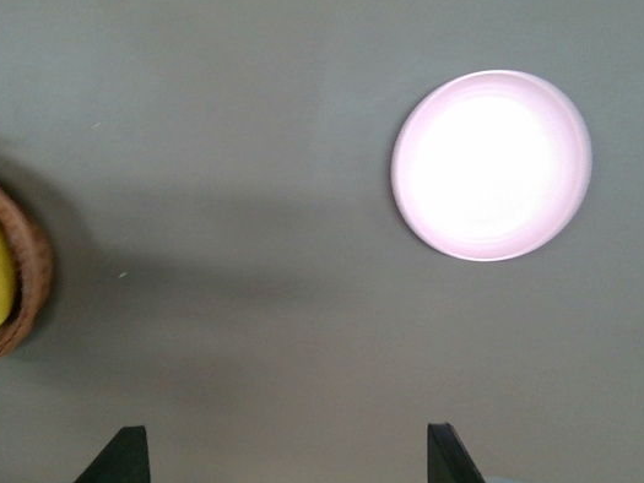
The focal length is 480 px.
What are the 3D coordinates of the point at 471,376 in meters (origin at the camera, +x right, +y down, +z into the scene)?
(0.181, 0.164, 0.568)

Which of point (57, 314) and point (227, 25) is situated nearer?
point (227, 25)

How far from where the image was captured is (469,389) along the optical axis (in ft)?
1.874

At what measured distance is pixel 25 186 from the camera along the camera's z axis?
1.885ft

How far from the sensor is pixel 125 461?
0.425 ft

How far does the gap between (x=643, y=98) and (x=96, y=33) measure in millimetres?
596

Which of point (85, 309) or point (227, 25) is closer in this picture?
point (227, 25)

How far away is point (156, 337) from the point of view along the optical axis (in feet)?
1.952

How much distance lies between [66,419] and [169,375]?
0.167 meters

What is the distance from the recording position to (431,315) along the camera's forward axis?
22.02 inches

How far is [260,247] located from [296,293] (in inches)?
2.76

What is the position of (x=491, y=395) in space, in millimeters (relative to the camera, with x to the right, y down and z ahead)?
(206, 188, 570)

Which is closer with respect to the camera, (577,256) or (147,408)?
(577,256)

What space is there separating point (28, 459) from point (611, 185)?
0.823 m

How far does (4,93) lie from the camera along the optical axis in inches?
21.92

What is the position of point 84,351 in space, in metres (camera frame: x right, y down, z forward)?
(-0.310, 0.143, 0.608)

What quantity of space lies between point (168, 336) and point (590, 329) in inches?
20.01

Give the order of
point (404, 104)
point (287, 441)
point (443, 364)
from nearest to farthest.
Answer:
point (404, 104), point (443, 364), point (287, 441)

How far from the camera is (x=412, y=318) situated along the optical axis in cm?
56.2

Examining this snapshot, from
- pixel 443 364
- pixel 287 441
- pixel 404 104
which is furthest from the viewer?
pixel 287 441

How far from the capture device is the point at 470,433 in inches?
22.87

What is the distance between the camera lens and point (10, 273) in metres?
0.535

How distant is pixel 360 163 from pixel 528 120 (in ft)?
0.600
